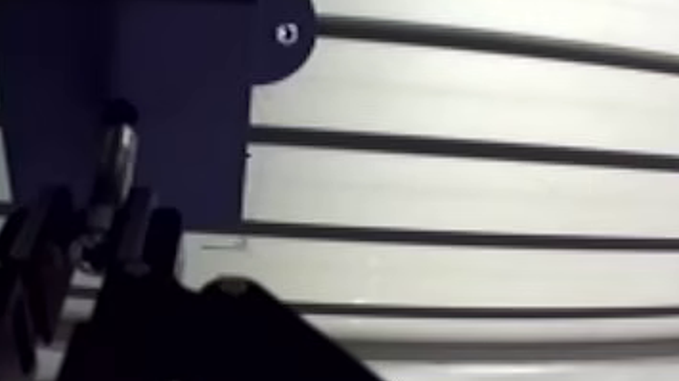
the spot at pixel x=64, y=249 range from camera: 0.153 m
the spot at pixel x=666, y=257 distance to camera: 0.361 m
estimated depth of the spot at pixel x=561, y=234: 0.351 m
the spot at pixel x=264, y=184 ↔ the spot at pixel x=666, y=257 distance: 0.216 m
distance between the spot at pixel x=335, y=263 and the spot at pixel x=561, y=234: 0.113 m
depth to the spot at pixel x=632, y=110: 0.302 m
